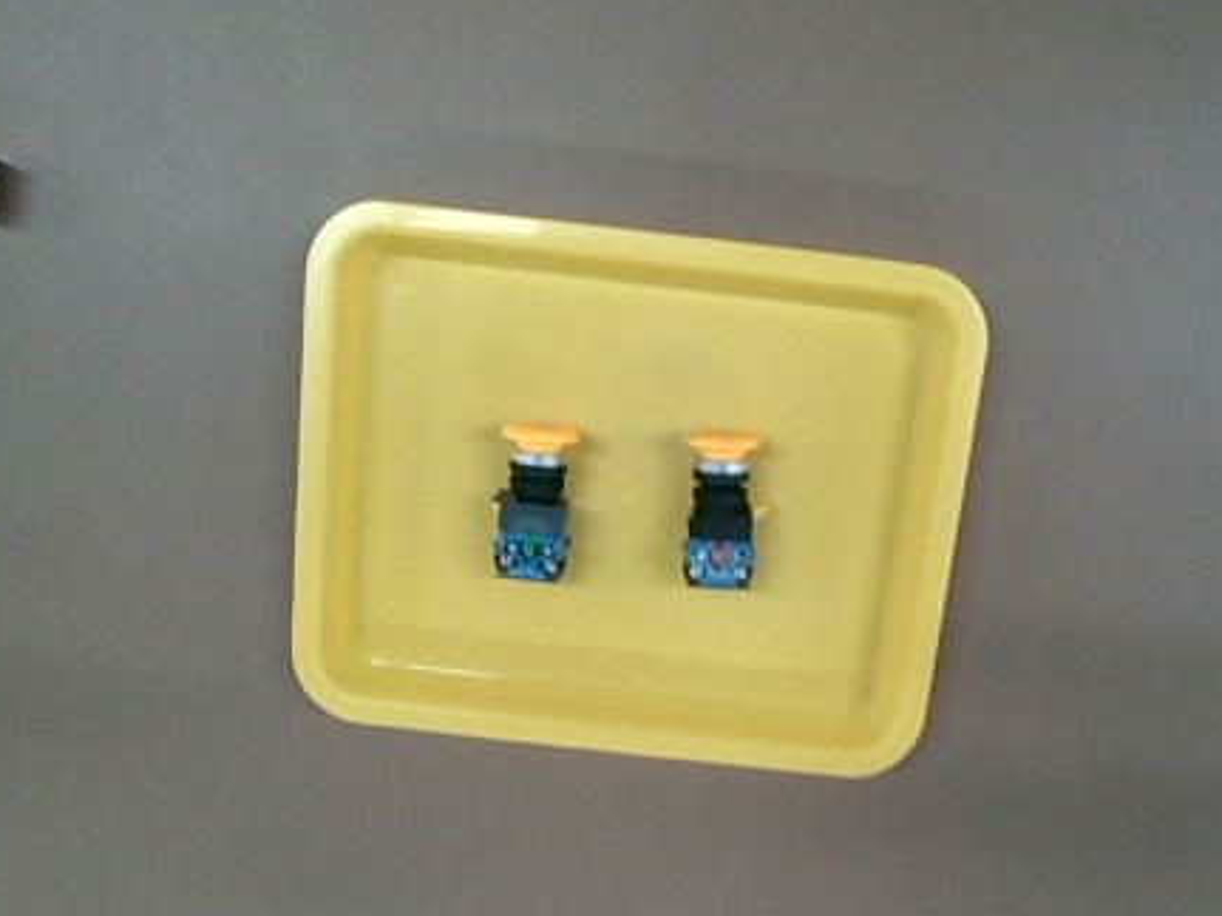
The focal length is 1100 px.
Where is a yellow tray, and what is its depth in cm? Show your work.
Position in the image: (378, 611)
Edges: (299, 454), (958, 531)
Span in the image = √((958 - 299)² + (531 - 454)²) = 663 px
True span ≈ 33.5 cm
Distance from the camera = focal length × true span / span in the image = 1100 × 33.5 / 663 = 55.6 cm
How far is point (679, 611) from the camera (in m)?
0.594
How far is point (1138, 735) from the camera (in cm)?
60.7
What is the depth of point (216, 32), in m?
0.531
